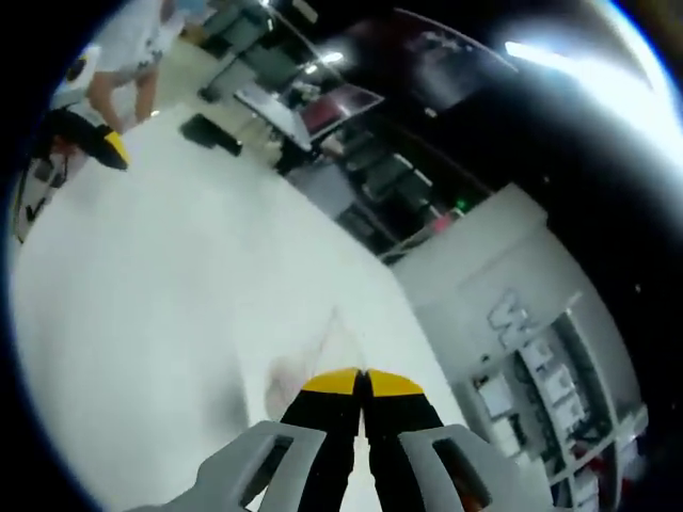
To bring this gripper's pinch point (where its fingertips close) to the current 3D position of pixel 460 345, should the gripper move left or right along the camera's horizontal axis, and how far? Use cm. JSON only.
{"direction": "right", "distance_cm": 118.4}

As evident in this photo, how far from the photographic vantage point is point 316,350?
0.326m

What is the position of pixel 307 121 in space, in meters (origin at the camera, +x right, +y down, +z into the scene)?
(-0.148, -0.449, 0.587)

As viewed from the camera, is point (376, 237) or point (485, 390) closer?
point (485, 390)

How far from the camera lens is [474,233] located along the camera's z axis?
2.503m

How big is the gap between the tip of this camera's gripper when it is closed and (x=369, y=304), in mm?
508

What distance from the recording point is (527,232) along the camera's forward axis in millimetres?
2124

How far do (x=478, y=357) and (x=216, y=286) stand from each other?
8.618 ft

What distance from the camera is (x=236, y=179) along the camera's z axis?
40.1 cm

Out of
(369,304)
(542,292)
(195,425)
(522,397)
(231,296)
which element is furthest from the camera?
(542,292)

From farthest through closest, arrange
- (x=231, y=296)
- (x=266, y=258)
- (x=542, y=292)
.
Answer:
1. (x=542, y=292)
2. (x=266, y=258)
3. (x=231, y=296)

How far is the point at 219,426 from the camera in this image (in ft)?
0.441

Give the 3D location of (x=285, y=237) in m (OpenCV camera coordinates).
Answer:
(-0.146, -0.059, 0.454)

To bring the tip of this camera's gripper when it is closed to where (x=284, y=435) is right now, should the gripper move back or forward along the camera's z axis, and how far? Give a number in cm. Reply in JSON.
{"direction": "back", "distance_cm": 7.7}

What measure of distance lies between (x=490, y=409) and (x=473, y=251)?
1787 millimetres

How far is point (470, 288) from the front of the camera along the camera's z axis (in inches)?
95.98

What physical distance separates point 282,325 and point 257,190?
0.326 m

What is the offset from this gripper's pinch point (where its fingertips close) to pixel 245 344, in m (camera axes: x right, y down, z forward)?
(-0.136, 0.034, 0.098)

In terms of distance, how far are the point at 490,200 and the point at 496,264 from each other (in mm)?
866

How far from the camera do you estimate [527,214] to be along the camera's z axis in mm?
2178

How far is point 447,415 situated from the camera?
61.3 centimetres

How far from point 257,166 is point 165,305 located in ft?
1.590

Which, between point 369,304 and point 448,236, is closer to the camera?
point 369,304

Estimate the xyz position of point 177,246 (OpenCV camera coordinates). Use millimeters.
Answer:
(-211, -22, 206)

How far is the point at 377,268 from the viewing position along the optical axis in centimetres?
97.9

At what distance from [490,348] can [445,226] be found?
159.5 cm
